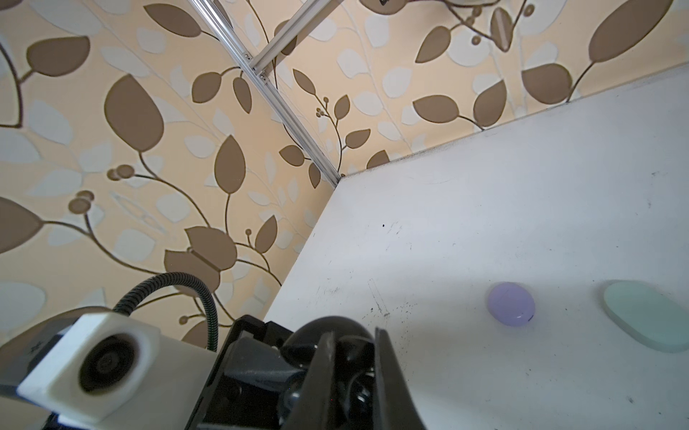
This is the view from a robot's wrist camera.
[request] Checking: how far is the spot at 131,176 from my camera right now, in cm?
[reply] 50.1
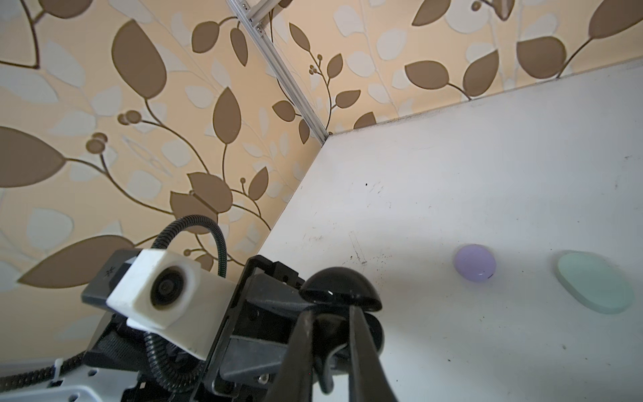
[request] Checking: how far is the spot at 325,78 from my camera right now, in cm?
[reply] 73.9
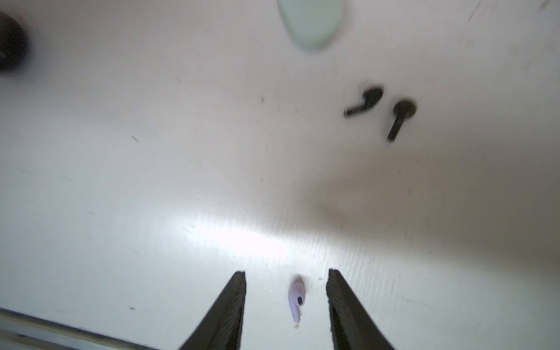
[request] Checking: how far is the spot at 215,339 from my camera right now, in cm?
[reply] 5.8
